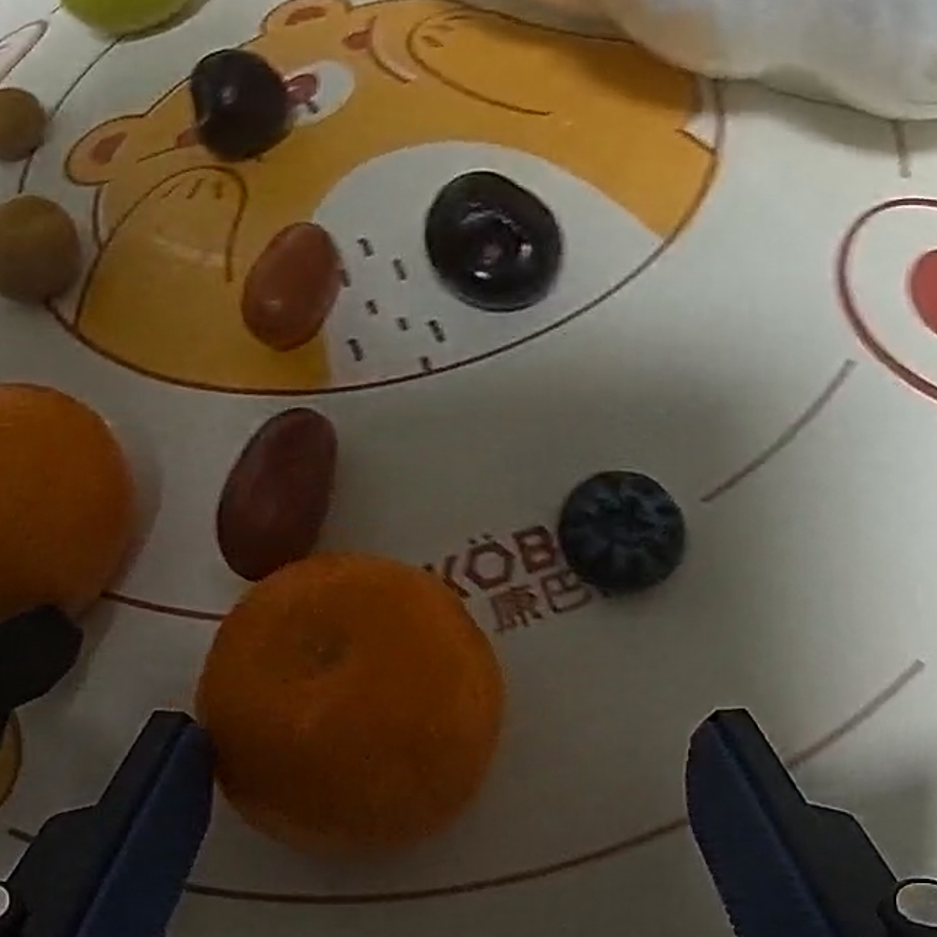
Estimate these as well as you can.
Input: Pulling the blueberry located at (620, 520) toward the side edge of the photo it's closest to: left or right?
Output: right
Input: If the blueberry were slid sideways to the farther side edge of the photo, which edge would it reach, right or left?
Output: left
